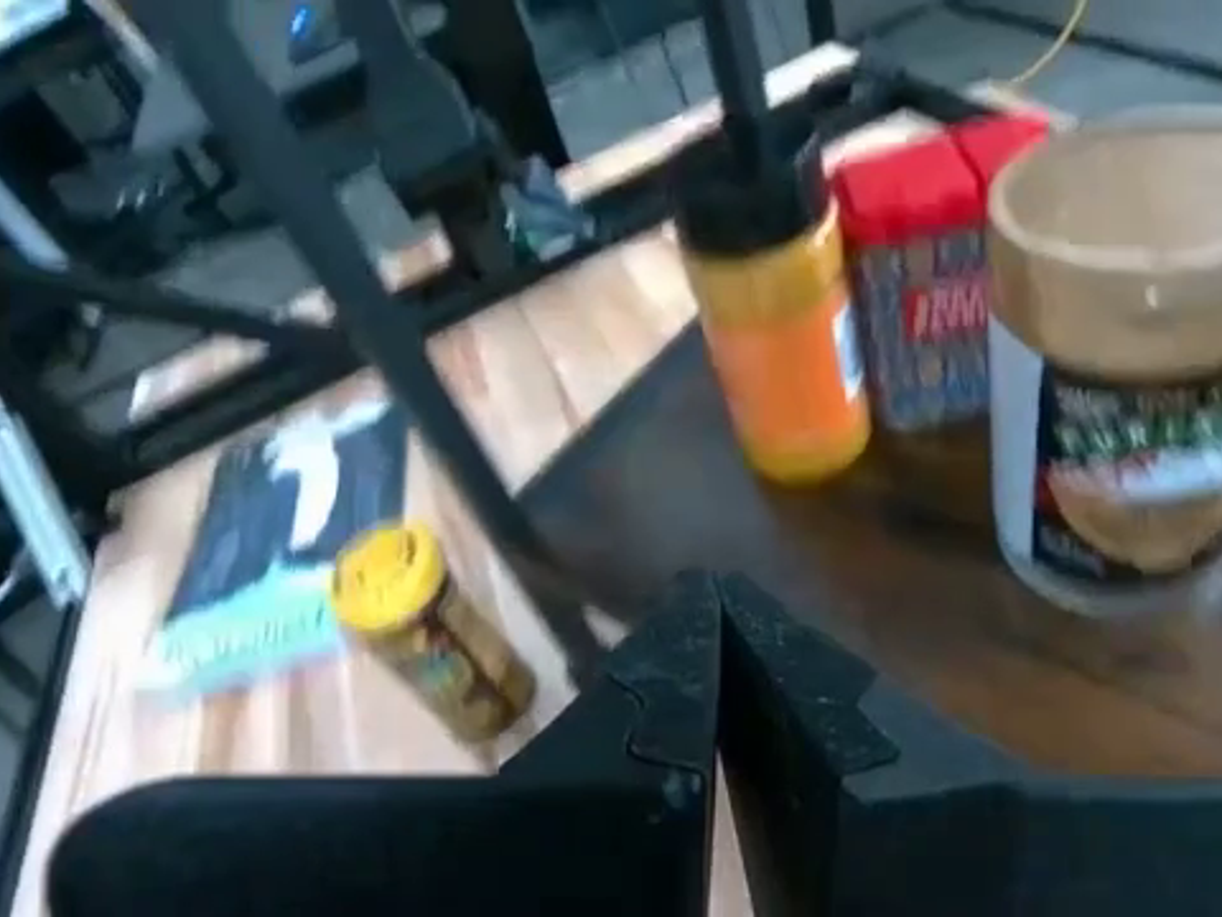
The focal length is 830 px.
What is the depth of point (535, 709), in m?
0.390
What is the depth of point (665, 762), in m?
0.059
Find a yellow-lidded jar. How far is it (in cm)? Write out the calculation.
Pixel: (426, 632)
Edges: (389, 664), (472, 605)
Size in the image = √((472 − 389)² + (664 − 605)²) = 102 px
Physical size ≈ 4.0 cm
Depth = focal length × physical size / size in the image = 830 × 4.0 / 102 = 32.5 cm
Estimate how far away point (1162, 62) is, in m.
2.134
